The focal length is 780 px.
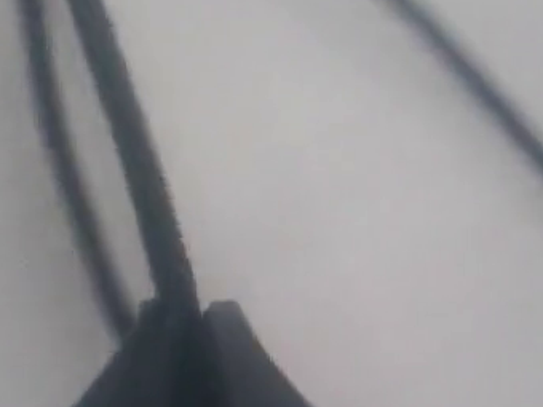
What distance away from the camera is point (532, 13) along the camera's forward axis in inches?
10.33

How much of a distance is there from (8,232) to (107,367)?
4.54 inches

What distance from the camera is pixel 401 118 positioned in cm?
24.4

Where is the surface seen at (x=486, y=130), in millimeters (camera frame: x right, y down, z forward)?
(67, -23, 256)

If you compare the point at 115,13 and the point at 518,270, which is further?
the point at 518,270

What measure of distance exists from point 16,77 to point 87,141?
0.080ft

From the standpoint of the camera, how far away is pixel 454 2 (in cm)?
25.0

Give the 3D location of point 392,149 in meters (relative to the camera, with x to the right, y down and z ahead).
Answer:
(0.036, -0.017, 0.242)

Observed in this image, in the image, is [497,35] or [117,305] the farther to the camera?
[497,35]

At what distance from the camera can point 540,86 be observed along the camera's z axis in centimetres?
26.4

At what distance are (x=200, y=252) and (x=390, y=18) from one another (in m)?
0.093

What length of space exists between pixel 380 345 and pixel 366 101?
7.3cm

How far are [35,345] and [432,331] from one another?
0.119 m

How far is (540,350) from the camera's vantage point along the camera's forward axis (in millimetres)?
264

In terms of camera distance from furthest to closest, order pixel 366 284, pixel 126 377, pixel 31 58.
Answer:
pixel 366 284
pixel 31 58
pixel 126 377

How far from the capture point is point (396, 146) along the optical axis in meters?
0.243

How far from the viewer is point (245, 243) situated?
223 mm

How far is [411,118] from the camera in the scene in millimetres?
245

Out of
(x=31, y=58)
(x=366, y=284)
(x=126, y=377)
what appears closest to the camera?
(x=126, y=377)

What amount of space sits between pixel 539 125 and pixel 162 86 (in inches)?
4.99

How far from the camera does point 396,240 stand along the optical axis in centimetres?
24.3

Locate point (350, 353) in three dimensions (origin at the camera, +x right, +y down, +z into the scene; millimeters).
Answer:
(23, 44, 237)

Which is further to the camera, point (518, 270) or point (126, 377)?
point (518, 270)
